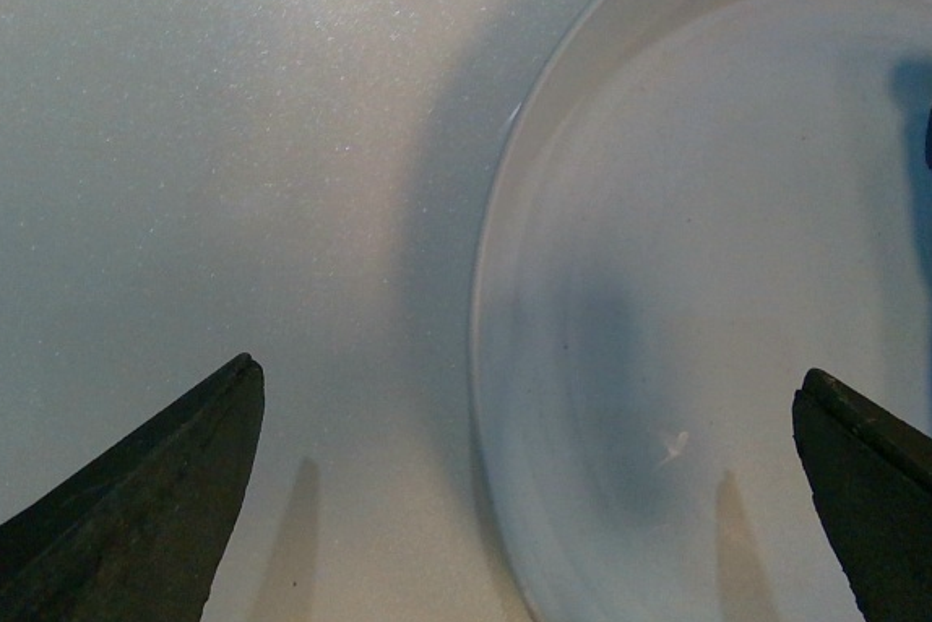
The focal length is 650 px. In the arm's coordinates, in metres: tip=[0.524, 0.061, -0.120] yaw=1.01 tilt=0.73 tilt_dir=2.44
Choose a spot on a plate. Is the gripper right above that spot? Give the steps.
Plate: at (715, 213)
Going straight down, the gripper lands at: (491, 381)
Offset right in the picture ≈ 0.051 m
Offset up in the picture ≈ 0.038 m
Picture right, in the arm's axes = (cos(yaw), sin(yaw)) = (cos(1.01), sin(1.01)) = (0.532, 0.847)
Picture up, in the arm's axes = (-sin(yaw), cos(yaw)) = (-0.847, 0.532)
Move = offset right * picture right + offset up * picture up = 0.051 * (0.532, 0.847) + 0.038 * (-0.847, 0.532) = (-0.005, 0.063) m
Goal = tip + move = (0.524, 0.061) + (-0.005, 0.063) = (0.519, 0.124) m
Distance to move = sqrt((-0.005)^2 + 0.063^2) = 0.063 m
Lined up (within 0.02 m)? 0.063 >= 0.02, so no
